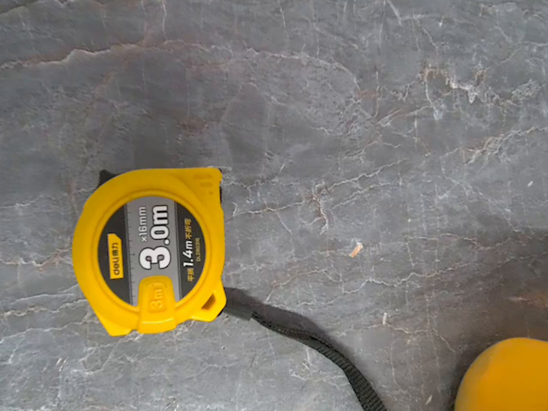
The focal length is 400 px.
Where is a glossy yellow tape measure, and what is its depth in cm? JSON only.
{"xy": [148, 241], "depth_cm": 15.1}
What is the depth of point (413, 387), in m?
0.220
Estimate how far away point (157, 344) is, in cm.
18.4
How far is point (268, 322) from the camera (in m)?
0.191
